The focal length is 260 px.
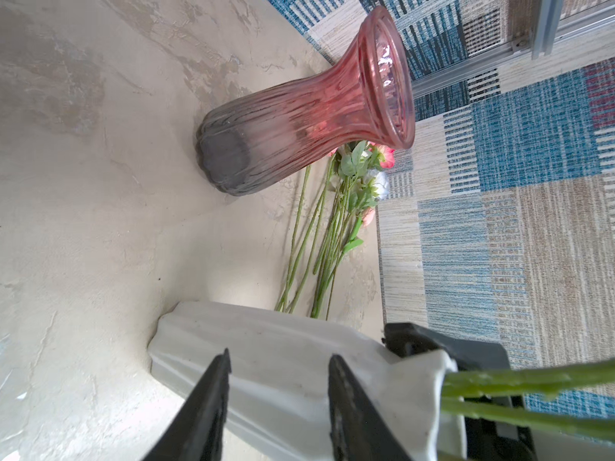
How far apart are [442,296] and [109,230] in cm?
75.1

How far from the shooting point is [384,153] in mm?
748

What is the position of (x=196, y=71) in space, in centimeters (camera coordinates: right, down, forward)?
(-13.8, -18.4, 30.0)

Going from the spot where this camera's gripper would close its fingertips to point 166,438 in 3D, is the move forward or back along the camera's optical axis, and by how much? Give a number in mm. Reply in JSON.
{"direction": "back", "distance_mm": 40}

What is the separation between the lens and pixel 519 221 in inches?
25.32

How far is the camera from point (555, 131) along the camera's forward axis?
0.616m

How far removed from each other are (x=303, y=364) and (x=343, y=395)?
0.073 metres

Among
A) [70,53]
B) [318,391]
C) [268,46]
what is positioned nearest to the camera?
[318,391]

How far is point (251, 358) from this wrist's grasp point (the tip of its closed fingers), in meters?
0.080

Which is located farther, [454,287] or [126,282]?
[454,287]

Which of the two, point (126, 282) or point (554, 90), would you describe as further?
point (554, 90)

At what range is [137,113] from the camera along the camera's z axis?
239mm

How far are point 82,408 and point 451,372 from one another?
0.264 metres

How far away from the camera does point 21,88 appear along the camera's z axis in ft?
0.559

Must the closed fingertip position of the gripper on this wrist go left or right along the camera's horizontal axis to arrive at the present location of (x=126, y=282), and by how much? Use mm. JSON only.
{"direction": "left", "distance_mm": 156}

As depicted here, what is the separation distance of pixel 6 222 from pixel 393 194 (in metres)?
0.807

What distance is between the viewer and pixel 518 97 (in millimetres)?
652

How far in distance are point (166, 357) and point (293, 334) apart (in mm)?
132

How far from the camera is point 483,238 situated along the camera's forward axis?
2.235ft

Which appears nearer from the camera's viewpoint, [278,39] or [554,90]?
[278,39]

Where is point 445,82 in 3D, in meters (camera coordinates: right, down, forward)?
(0.366, -0.375, 0.729)

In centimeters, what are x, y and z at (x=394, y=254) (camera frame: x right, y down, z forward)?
(25.1, 6.4, 80.0)

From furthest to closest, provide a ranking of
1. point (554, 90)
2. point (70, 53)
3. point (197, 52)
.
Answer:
1. point (554, 90)
2. point (197, 52)
3. point (70, 53)

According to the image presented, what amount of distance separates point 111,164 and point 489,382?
0.971 feet

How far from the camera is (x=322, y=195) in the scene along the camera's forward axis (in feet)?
1.672

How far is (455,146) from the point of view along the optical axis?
2.366ft

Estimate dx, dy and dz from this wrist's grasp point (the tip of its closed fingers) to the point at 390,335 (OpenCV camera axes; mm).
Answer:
(54, 3, 49)
